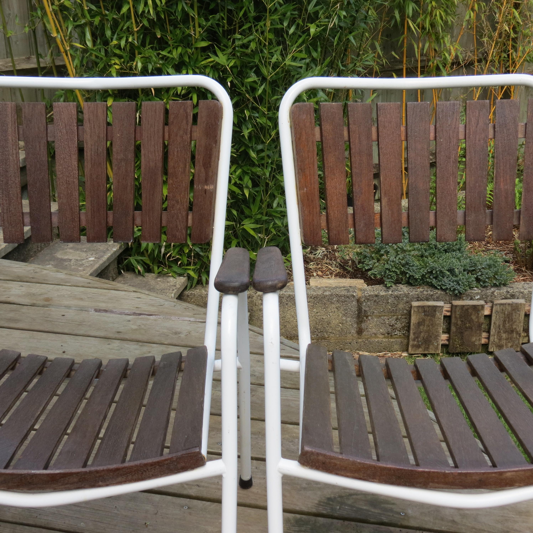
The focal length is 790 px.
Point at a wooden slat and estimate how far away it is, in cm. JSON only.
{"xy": [206, 169], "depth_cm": 183.7}
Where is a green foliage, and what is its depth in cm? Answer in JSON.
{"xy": [430, 263], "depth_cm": 326.4}
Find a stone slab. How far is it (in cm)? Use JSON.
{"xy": [154, 283], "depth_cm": 325.3}
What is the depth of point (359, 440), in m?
1.450
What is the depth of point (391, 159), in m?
1.881
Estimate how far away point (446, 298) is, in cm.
323.1
